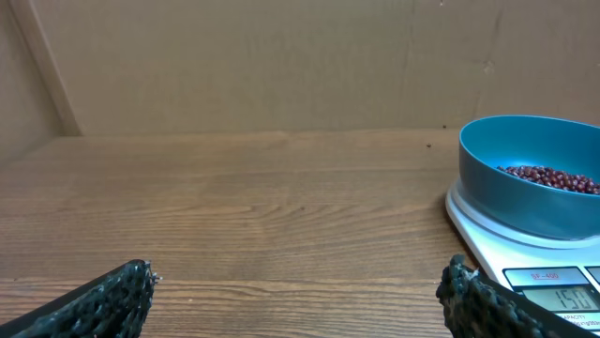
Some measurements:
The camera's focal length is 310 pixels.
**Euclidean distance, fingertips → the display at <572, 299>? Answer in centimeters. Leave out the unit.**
27.8

